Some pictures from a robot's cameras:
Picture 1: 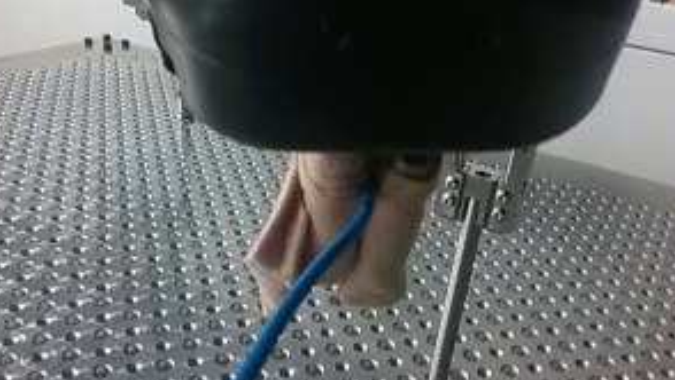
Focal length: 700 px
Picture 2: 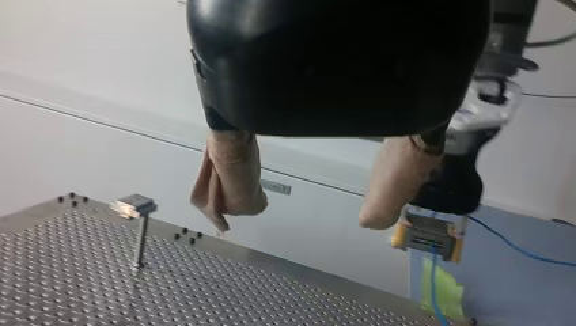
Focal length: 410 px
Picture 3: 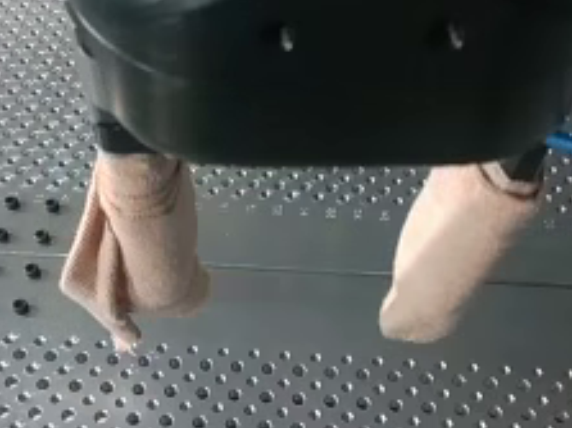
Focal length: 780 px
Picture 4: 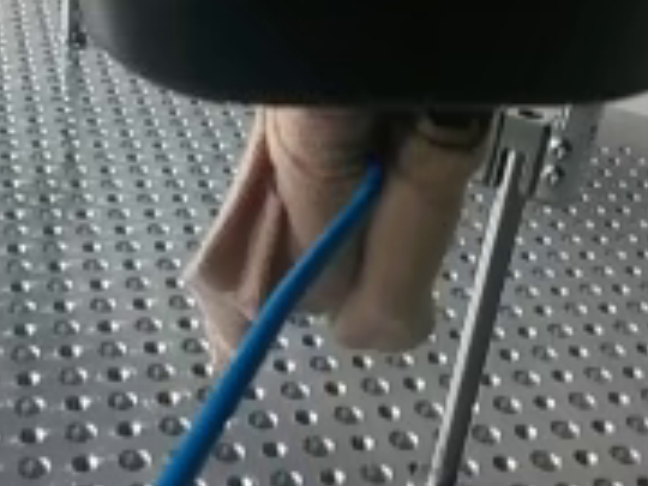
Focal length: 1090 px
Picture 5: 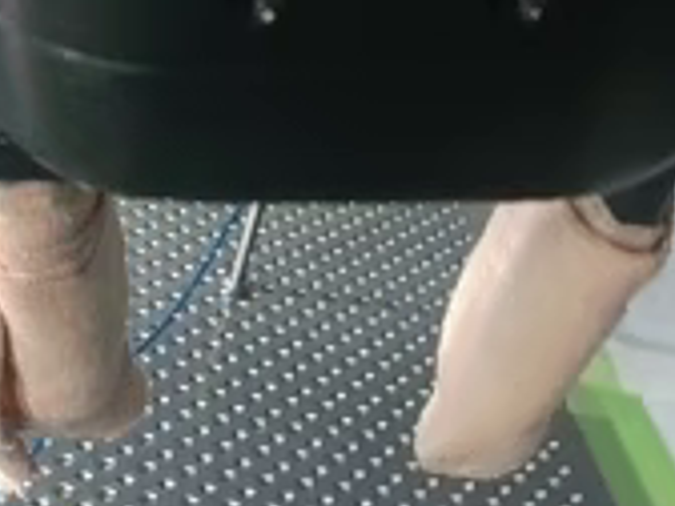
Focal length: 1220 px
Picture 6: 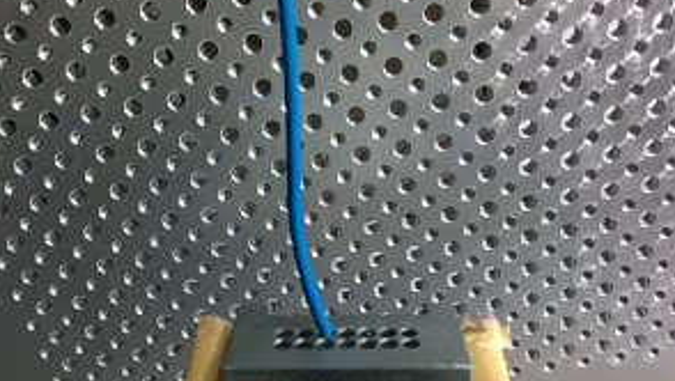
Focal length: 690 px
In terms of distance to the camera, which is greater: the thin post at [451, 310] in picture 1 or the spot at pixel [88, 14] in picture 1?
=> The spot at pixel [88, 14] in picture 1 is deeper.
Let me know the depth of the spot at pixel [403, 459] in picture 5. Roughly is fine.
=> Approximately 647 mm.
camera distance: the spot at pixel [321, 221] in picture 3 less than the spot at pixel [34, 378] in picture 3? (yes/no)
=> No.
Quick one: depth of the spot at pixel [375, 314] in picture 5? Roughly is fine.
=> Roughly 740 mm.
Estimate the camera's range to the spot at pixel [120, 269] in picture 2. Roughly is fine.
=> Close to 606 mm.
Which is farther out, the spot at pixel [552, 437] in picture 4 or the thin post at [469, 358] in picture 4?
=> Looks like the spot at pixel [552, 437] in picture 4.
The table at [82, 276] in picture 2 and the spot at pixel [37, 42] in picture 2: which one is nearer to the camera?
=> The table at [82, 276] in picture 2, I think.
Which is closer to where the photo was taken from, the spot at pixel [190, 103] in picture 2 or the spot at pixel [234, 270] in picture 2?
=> Going with the spot at pixel [234, 270] in picture 2.
